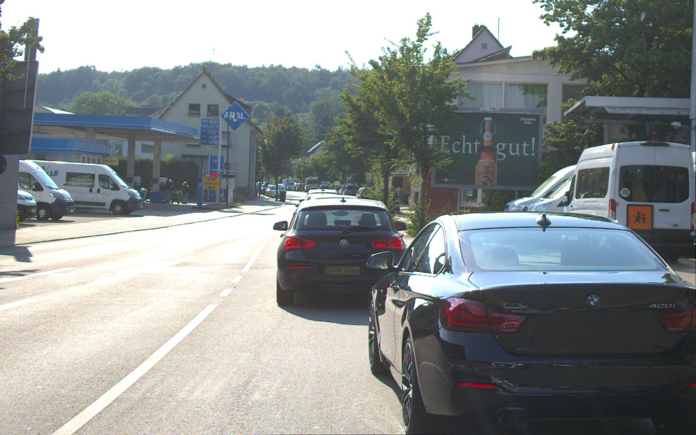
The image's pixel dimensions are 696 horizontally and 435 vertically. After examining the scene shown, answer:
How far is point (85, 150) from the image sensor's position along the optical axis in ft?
212

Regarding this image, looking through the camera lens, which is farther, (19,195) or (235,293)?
(19,195)

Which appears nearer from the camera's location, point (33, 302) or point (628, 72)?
point (33, 302)

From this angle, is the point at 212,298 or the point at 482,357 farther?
the point at 212,298

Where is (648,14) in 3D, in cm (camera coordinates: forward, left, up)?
(4060, -989, 644)

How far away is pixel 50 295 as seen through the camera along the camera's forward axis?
57.9ft

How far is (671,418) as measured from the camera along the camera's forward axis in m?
6.38

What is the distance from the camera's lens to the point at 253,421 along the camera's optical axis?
8.34 metres

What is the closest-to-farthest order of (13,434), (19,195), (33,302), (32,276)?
(13,434) < (33,302) < (32,276) < (19,195)

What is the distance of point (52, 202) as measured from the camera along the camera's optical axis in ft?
169

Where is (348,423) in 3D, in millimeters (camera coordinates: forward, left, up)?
(8318, -23, -1397)

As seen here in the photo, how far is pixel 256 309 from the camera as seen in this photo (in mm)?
15871

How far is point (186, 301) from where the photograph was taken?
1705 cm

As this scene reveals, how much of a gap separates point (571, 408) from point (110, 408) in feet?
12.2

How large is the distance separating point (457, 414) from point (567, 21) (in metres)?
41.0

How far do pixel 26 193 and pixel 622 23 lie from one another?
20832mm

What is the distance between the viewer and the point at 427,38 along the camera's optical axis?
42.2 metres

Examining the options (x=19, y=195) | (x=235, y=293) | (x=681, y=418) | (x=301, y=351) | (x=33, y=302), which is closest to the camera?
(x=681, y=418)

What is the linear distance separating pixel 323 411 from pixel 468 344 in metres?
2.49

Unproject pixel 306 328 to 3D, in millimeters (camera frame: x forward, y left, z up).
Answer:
(13778, 441, -1278)

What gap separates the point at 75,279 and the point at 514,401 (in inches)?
614

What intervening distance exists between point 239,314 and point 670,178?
15242mm

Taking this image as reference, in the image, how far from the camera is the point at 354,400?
9178 mm
